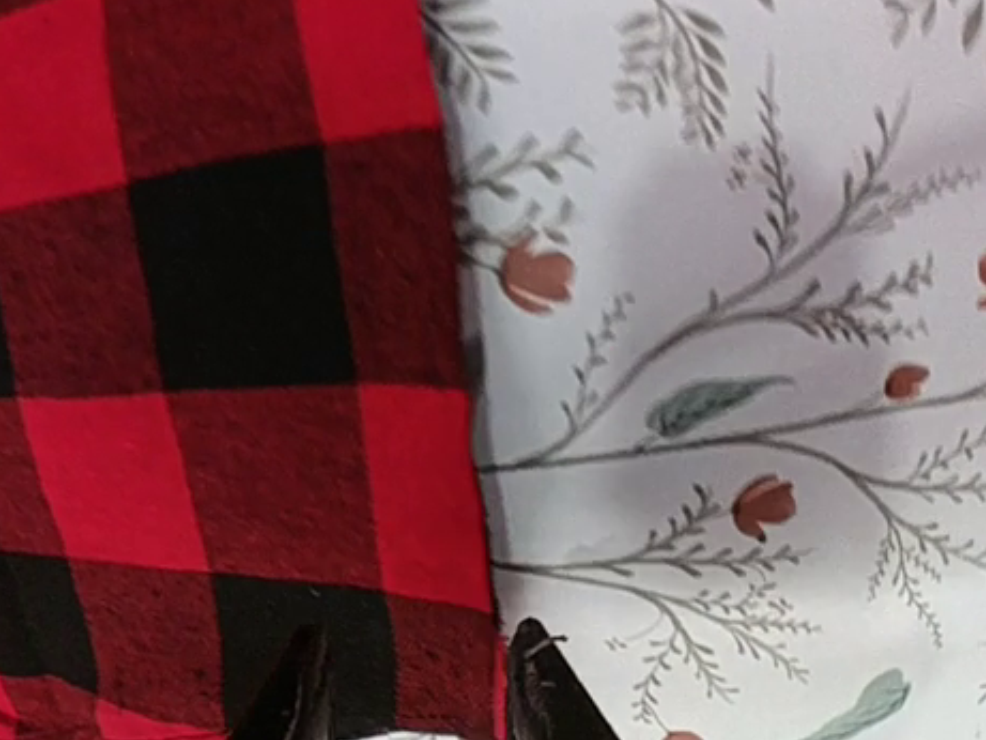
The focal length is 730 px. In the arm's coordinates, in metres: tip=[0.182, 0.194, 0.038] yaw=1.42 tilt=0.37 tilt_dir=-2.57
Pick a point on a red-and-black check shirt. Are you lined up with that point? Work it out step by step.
Red-and-black check shirt: pixel (150, 197)
Spot straight below the gripper: (458, 551)
Error right in the picture ≈ -0.055 m
Error up in the picture ≈ 0.062 m
Picture right, in the arm's axes = (cos(yaw), sin(yaw)) = (cos(1.42), sin(1.42)) = (0.150, 0.989)
Picture up, in the arm's axes = (-sin(yaw), cos(yaw)) = (-0.989, 0.150)
Move = error right × picture right + error up × picture up = -0.055 × (0.150, 0.989) + 0.062 × (-0.989, 0.150) = (-0.070, -0.045) m
Target = tip + move = (0.182, 0.194) + (-0.070, -0.045) = (0.112, 0.149) m
Distance to move = √((-0.070)² + (-0.045)²) = 0.083 m
Lined up (within 0.02 m)? 0.083 ≥ 0.02, so no
